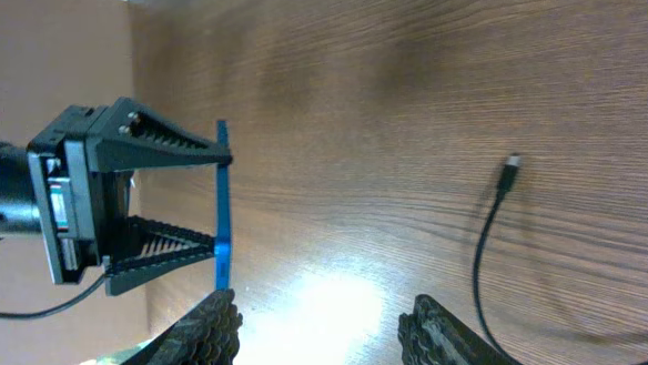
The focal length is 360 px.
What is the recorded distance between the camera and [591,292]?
222 mm

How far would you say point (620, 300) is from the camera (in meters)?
0.211

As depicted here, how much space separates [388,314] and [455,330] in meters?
0.287

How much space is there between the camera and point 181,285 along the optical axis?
2.350 ft

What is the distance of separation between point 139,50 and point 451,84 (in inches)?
30.44

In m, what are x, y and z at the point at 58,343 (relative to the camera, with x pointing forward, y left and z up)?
(0.785, 0.581, -0.352)

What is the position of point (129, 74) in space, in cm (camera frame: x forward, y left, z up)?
(83.3, 45.5, 25.2)

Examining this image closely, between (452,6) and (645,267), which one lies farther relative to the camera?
(452,6)

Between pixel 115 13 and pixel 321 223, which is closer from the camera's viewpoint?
pixel 321 223

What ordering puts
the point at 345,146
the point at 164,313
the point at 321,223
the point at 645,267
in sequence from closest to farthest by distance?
the point at 645,267, the point at 345,146, the point at 321,223, the point at 164,313

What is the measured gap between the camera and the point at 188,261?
26.2 centimetres

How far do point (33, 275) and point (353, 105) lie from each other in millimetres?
789

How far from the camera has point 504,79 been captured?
25.0cm

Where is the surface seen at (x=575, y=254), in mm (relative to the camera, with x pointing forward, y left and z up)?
(226, -159, -46)

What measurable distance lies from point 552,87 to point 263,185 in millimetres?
341

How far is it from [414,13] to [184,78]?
0.472 m

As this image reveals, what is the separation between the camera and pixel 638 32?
0.197 metres

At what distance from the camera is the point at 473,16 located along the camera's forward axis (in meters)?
0.262

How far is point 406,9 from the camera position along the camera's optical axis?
303mm

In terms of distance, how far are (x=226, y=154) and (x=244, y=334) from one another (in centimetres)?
39.8

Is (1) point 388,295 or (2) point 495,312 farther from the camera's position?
(1) point 388,295

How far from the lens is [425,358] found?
82 mm

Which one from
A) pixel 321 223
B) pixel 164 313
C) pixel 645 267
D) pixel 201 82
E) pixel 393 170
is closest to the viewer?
pixel 645 267
